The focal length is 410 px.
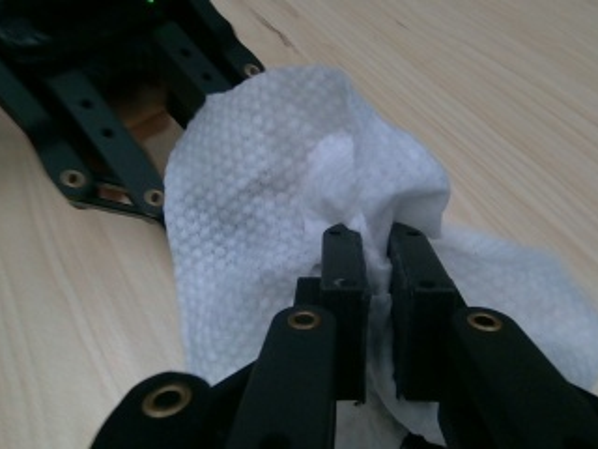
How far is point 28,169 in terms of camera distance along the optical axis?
0.235 m

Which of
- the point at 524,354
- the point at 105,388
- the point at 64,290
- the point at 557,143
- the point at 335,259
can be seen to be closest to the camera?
the point at 524,354

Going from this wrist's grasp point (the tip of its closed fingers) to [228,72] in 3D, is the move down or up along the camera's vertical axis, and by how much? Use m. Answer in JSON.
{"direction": "up", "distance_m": 0.063}

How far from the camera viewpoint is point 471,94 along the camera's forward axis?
0.248 m

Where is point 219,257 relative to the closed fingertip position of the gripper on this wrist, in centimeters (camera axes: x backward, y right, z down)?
(-0.4, -3.9, 0.1)

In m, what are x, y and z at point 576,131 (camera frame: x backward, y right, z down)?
(-0.226, 0.163, -0.055)

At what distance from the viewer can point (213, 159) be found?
0.113 meters

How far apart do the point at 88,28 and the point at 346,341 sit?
4.78 inches

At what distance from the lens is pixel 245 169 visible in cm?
11.1

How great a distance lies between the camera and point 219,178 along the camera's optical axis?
0.369ft

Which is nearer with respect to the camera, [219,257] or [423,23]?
[219,257]

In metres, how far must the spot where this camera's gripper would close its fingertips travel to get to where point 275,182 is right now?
0.031

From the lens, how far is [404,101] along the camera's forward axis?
24.8cm

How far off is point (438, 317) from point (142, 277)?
155mm

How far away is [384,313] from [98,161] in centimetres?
10.1

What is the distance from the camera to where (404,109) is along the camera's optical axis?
0.244 m

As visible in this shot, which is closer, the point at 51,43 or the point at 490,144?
the point at 51,43

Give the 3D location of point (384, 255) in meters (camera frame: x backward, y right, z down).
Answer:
(-0.098, 0.021, 0.008)

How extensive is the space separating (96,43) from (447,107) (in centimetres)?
19.2

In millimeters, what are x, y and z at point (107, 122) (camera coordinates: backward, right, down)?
(-128, -58, -31)

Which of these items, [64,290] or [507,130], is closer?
[64,290]

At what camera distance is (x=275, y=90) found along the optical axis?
110 mm

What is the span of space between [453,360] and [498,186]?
0.170 meters

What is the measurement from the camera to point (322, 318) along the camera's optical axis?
68mm

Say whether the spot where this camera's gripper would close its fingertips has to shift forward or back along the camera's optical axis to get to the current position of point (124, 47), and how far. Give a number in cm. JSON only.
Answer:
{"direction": "forward", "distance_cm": 2.6}

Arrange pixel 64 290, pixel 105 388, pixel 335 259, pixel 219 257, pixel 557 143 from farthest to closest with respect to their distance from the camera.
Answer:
pixel 557 143 > pixel 64 290 > pixel 105 388 > pixel 219 257 > pixel 335 259

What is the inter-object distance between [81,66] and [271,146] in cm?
7.0
